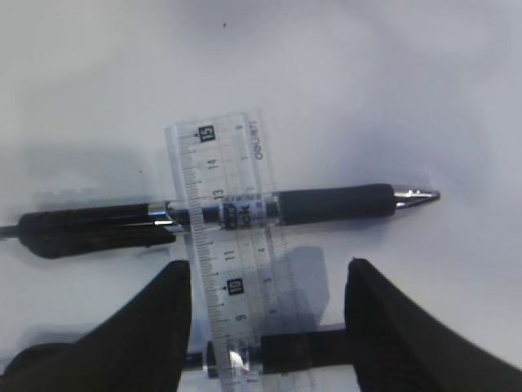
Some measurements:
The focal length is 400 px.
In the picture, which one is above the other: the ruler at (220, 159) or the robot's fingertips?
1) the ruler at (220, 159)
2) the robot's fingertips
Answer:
1
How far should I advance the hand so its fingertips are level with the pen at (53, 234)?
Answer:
1.5 centimetres
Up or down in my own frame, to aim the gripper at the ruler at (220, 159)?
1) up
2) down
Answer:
1
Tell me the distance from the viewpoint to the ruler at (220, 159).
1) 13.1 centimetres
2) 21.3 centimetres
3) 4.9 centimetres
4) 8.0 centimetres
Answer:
1
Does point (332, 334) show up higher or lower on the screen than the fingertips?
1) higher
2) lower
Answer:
2
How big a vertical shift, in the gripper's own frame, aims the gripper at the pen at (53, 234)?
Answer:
1.0 centimetres up
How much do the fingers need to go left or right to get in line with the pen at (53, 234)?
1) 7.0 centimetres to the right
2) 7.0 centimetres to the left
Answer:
2
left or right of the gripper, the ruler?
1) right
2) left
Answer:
2
